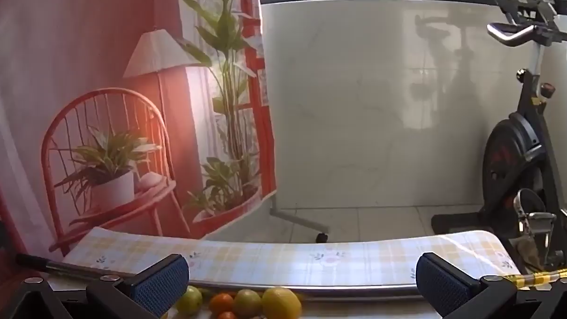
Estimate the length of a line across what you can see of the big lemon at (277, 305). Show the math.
Actual size ≈ 5.5 cm
Edge pixels: (262, 312), (297, 297)
Size in the image = √((297 − 262)² + (312 − 297)²) = 38 px
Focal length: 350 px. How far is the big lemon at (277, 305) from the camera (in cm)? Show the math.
Distance from the camera = focal length × actual size / size in the image = 350 × 5.5 / 38 = 50.7 cm
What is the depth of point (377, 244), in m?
0.67
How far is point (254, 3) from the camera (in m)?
1.20
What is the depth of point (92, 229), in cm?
76.9
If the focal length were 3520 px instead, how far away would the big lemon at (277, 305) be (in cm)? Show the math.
Distance from the camera = focal length × actual size / size in the image = 3520 × 5.5 / 38 = 509.5 cm
